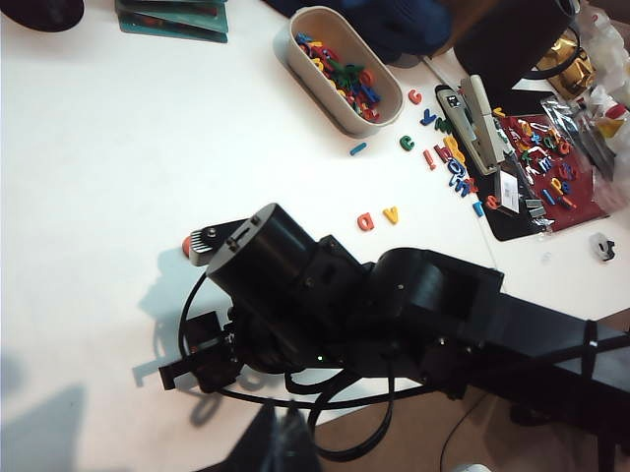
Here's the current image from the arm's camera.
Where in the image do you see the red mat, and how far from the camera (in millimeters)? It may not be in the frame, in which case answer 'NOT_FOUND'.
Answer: (550, 186), 801 millimetres
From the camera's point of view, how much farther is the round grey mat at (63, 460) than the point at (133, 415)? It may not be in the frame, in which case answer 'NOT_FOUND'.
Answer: NOT_FOUND
